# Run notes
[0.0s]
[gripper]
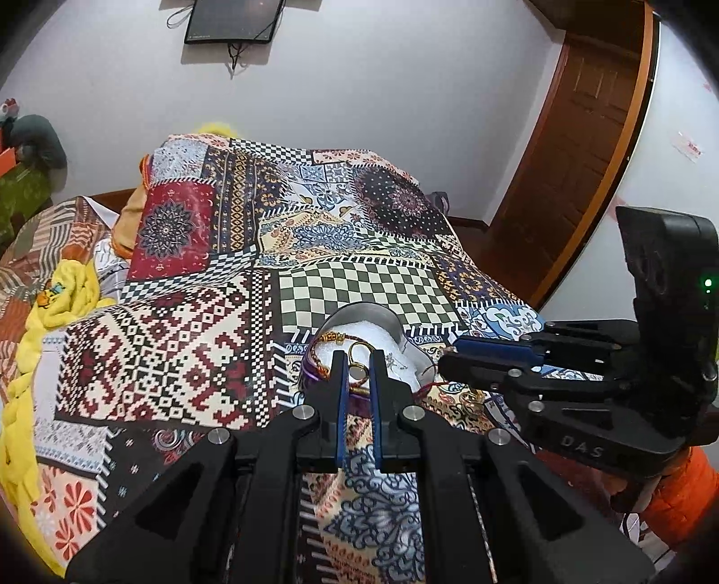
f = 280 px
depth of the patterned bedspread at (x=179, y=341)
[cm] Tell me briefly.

Around 18.9 centimetres.

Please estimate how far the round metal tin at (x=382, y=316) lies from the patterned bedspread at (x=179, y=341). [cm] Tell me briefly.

Around 17.9 centimetres.

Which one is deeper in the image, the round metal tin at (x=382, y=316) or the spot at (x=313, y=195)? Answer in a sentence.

That would be the spot at (x=313, y=195).

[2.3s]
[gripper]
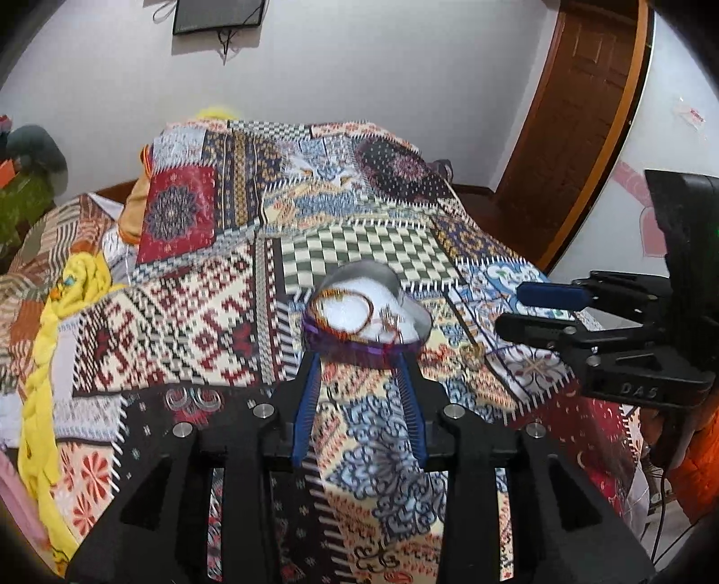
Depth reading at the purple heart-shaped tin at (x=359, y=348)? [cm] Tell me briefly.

Looks like 19.1 centimetres.

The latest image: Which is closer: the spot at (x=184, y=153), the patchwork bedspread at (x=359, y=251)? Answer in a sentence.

Pretty sure it's the patchwork bedspread at (x=359, y=251).

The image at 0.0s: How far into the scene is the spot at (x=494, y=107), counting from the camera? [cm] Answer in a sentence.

The camera is 139.1 centimetres from the spot at (x=494, y=107).

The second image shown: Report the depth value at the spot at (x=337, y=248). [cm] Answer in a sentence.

The depth is 29.3 centimetres.

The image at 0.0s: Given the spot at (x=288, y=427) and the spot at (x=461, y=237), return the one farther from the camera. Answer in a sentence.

The spot at (x=461, y=237) is farther.

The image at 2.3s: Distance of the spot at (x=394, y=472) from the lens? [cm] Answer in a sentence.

It's 14.3 centimetres away.

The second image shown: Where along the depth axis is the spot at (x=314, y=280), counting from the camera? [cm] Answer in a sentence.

I'd estimate 26.0 centimetres.

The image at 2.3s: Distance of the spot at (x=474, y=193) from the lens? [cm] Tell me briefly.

Somewhere near 201.0 centimetres.

